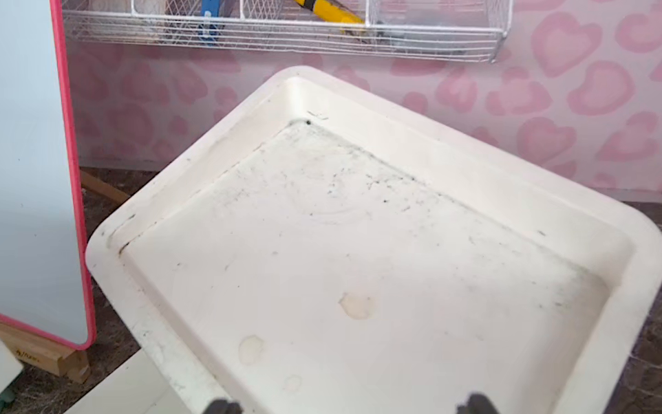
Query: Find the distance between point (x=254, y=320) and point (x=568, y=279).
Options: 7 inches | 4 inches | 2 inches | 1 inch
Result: 7 inches
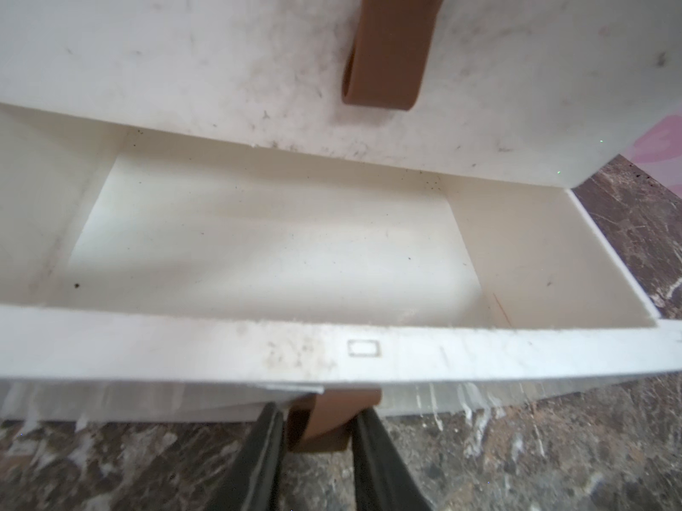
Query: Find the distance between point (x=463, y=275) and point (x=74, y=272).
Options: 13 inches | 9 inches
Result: 9 inches
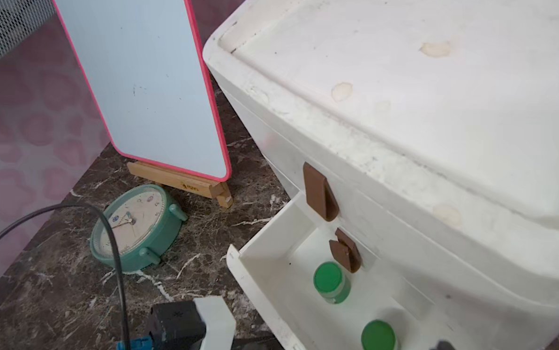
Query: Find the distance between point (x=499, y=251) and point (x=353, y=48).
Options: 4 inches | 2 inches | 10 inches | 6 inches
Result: 6 inches
